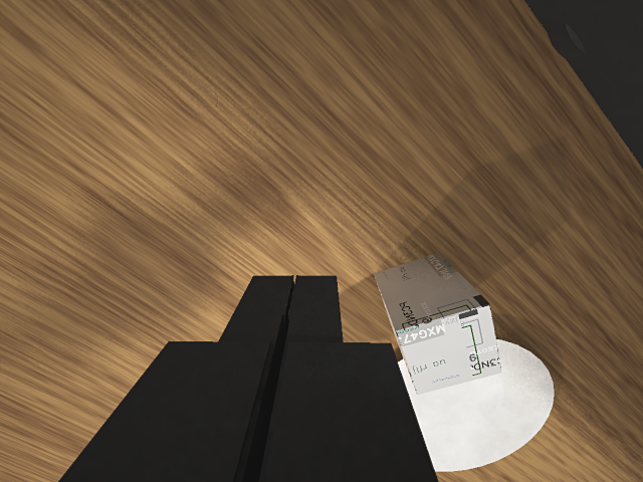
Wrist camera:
Distance of the box at (439,323) from the lens?
Answer: 0.199 m
Could you figure out which of the surface at (513,108) and the plate at (484,412) is farther away?
Answer: The plate at (484,412)
I'd like the distance from the camera to the surface at (380,257).
Answer: 0.282 m
